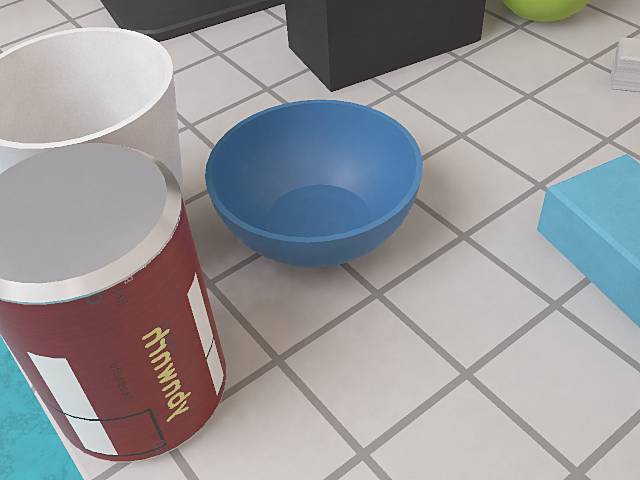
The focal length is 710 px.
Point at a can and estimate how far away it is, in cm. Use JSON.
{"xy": [108, 300], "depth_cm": 21.8}
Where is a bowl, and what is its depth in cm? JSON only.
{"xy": [314, 181], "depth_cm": 39.2}
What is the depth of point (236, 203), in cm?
36.6
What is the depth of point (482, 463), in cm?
28.1
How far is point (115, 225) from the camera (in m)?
0.227
